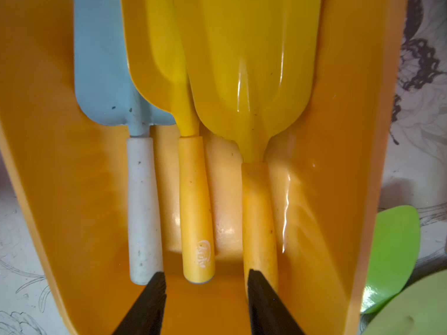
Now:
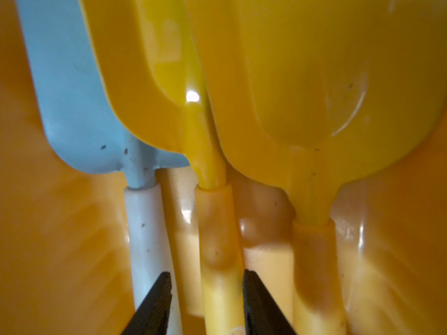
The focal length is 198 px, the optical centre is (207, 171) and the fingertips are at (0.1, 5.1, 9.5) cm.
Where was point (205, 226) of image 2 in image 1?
[184, 163]
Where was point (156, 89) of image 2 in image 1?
[156, 66]
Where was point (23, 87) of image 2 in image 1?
[63, 60]
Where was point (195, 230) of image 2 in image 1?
[176, 170]
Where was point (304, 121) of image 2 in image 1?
[246, 95]
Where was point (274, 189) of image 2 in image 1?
[230, 141]
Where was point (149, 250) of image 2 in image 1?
[142, 181]
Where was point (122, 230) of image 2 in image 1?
[122, 176]
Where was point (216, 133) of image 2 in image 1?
[193, 99]
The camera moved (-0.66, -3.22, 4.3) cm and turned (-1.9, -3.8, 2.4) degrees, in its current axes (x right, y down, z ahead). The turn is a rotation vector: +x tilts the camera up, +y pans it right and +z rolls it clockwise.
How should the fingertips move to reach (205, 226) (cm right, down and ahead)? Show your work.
Same point in image 1: (184, 163)
Lens distortion: small
Corrected for the turn = (184, 163) rotated by (1.9, 3.8, -2.4) degrees = (197, 157)
Disparity in y = 157 − 226 = -69 px
Pixels from centre = 157 − 171 = -14 px
Depth = (focal length × move down − pixels from centre × move ahead) ÷ disparity = (198 × (-3.22) − (-14) × 4.3) ÷ (-69) = (-637.56 − (-60.2)) ÷ (-69) = -577.36 ÷ (-69) = 8.4 cm
Right of the camera = (x − centre x) × depth ÷ focal length = (205 − 207) × 8.4 ÷ 198 = -0.1 cm
Down from the camera = (y − centre y) × depth ÷ focal length = (226 − 171) × 8.4 ÷ 198 = 2.3 cm
From the fingertips = (right, down, depth) − fingertips = (-0.1, 2.3, 8.4) − (0.1, 5.1, 9.5) = (-0.2, -2.8, -1.1) cm
If I closed now, would that point be between the fingertips? no
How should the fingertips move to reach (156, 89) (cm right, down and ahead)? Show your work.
Same point in image 1: (156, 66)
Lens distortion: small, but non-square pixels can throw off triangulation
Depth by eye ≈ 7.7 cm
Right of the camera ≈ -2.0 cm
Down from the camera ≈ -3.0 cm
From the fingertips = (right, down, depth) − fingertips = (-2.0, -3.0, 7.7) − (0.1, 5.1, 9.5) = (-2.1, -8.1, -1.8) cm
If I closed now, would that point be between the fingertips? no
